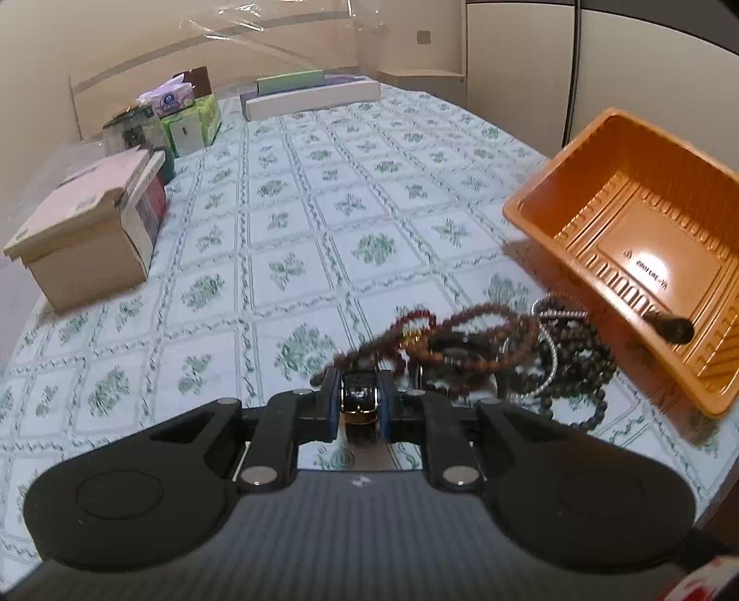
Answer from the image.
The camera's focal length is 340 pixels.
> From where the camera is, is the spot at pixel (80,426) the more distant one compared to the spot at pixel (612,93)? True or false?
False
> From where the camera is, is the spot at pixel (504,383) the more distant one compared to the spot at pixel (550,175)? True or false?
False
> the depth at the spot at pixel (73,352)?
The spot at pixel (73,352) sits about 255 millimetres away.
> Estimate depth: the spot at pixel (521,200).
The spot at pixel (521,200) sits about 298 millimetres away.
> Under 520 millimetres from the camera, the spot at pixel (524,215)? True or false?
True
